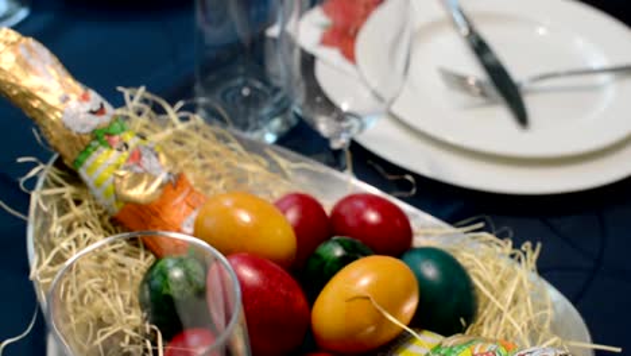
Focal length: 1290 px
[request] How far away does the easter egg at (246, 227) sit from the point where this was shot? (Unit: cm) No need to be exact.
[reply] From where the picture was taken, the easter egg at (246, 227) is about 71 centimeters away.
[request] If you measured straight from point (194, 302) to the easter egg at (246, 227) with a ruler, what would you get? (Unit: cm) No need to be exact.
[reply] A string stretched from point (194, 302) to the easter egg at (246, 227) would measure 9 centimeters.
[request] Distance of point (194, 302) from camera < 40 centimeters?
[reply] no
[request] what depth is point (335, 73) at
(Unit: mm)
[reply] Point (335, 73) sits 892 millimeters from the camera.
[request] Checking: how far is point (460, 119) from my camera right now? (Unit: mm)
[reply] Point (460, 119) has a depth from the camera of 878 millimeters.
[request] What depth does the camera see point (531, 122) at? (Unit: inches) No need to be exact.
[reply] Point (531, 122) appears at a camera distance of 35 inches.
